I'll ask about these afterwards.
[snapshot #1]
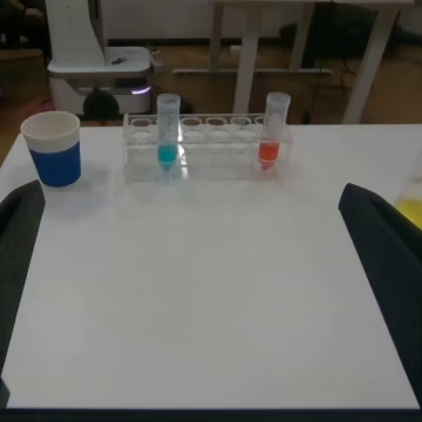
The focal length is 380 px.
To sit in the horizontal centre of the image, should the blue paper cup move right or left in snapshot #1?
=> right
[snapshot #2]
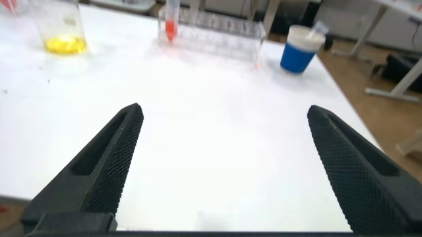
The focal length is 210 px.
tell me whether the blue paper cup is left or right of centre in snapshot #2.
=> right
